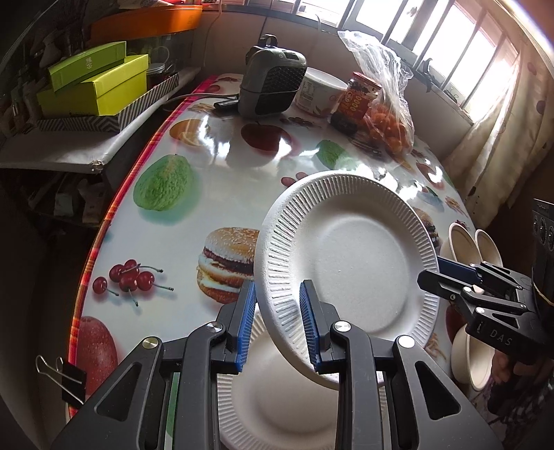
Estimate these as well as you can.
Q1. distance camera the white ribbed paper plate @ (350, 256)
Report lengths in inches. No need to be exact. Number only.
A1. 6

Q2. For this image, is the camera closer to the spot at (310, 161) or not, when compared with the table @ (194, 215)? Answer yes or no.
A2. no

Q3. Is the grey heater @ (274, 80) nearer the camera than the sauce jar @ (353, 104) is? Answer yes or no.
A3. yes

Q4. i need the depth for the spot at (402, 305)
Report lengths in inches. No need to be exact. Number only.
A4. 6

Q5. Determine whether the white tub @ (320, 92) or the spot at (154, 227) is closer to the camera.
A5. spot at (154, 227)

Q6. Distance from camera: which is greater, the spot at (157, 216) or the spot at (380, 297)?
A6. spot at (157, 216)

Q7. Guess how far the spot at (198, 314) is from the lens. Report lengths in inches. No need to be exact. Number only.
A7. 6

